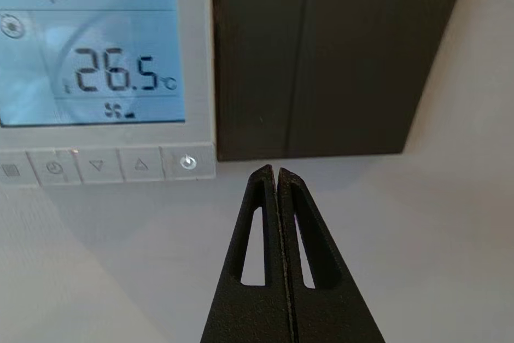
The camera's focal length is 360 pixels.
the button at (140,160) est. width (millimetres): 15
